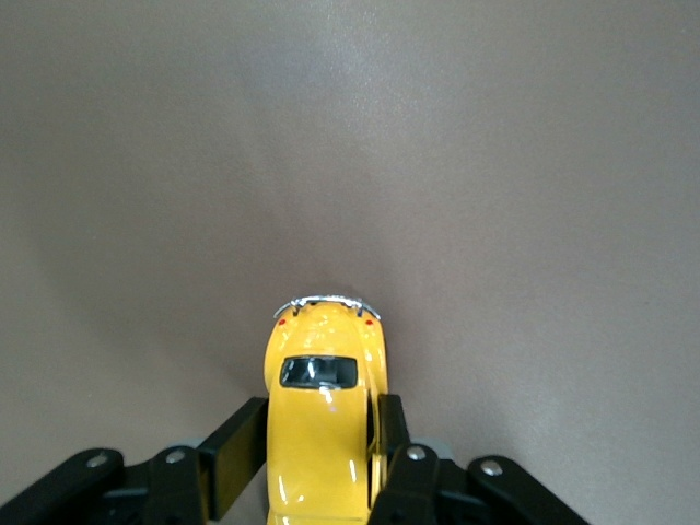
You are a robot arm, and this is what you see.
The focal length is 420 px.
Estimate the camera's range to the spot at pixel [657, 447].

about 16.6 cm

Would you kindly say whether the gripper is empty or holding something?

The gripper is holding a toy car between its jaws.

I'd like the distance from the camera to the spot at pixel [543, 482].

about 17.0 cm

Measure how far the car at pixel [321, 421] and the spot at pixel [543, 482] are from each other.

about 10.0 cm

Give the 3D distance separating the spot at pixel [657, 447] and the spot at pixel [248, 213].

about 18.8 cm

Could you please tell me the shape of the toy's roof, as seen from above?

Rounded and curved

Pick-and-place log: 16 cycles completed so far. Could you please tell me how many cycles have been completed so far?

16 cycles

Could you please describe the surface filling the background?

Plain and greyish, without a pattern

